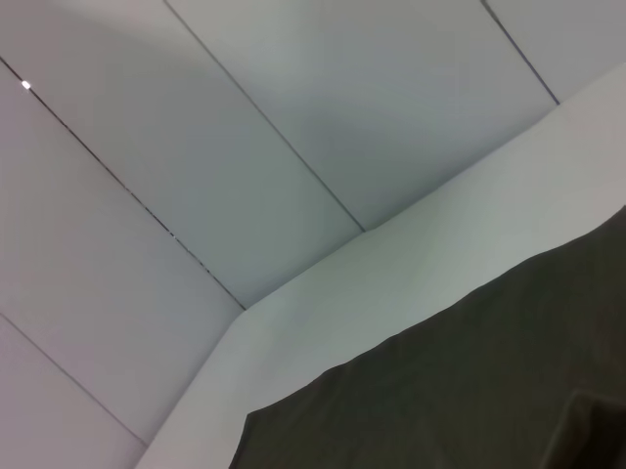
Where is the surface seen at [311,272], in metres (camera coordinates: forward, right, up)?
(1.152, -0.013, -0.068)

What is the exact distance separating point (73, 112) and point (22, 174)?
161mm

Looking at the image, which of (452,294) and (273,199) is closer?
(452,294)

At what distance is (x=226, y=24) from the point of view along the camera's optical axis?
3.158 ft

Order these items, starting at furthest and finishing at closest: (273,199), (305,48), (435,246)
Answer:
(273,199) > (305,48) > (435,246)

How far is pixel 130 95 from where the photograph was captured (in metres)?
1.10

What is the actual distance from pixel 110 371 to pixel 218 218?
352 mm

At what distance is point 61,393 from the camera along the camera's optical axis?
3.242 ft

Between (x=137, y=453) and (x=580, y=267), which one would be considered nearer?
(x=580, y=267)

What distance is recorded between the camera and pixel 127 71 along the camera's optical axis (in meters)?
1.08

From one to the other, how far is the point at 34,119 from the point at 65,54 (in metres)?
0.14

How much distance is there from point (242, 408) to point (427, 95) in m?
0.54

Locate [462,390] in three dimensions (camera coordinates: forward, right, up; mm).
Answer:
(496, 120, -127)

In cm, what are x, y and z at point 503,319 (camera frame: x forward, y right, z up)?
(53.5, 16.6, -7.3)

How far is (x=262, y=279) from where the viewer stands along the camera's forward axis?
1.25 metres

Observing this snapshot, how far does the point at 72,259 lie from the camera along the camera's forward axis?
43.15 inches

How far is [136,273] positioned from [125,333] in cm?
12.7

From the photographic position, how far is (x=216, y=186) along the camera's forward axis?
3.776 feet

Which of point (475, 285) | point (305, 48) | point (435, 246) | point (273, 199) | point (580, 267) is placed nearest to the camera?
point (580, 267)

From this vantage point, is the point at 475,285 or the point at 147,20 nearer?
the point at 475,285

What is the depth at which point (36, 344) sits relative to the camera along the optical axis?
990mm

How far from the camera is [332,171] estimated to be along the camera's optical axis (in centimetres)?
104.1

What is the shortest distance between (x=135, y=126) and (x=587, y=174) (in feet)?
2.69
